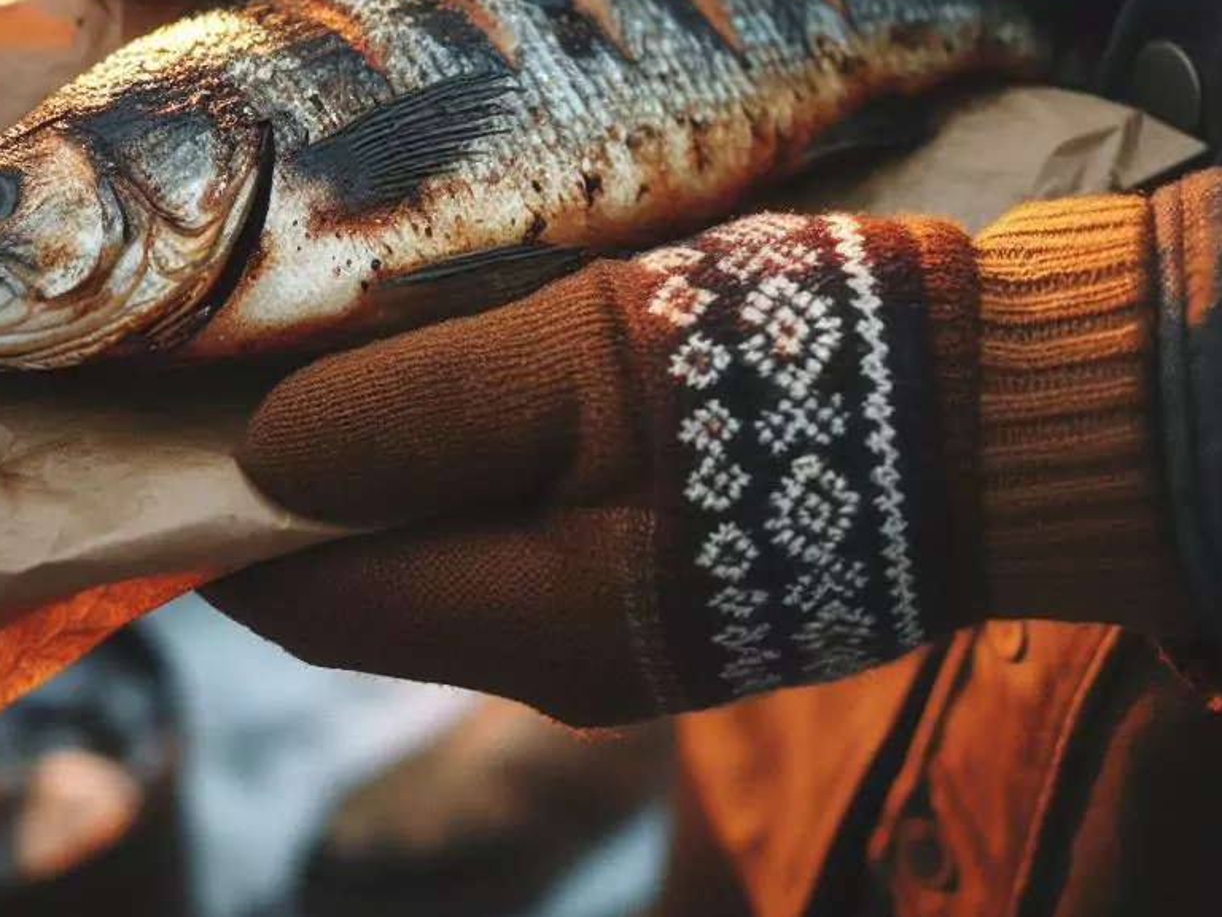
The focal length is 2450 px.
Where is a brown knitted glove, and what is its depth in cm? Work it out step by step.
Position in the image: (734, 468)
Endpoints: (204, 591), (1141, 395)
Span in pixels = sqrt((1141 - 204)**2 + (591 - 395)**2) = 957 px
Physical span ~ 21.3 cm
Distance from the camera = focal length * physical span / span in pixels = 2450 * 21.3 / 957 = 54.5 cm
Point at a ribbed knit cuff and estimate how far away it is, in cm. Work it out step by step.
Position in the image: (1073, 421)
Endpoints: (1057, 201), (1089, 620)
Span in pixels = sqrt((1089 - 1057)**2 + (620 - 201)**2) = 420 px
Physical span ~ 9.2 cm
Distance from the camera = focal length * physical span / span in pixels = 2450 * 9.2 / 420 = 53.7 cm
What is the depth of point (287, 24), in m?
0.64
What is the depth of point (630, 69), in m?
0.65
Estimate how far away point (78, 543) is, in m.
0.57
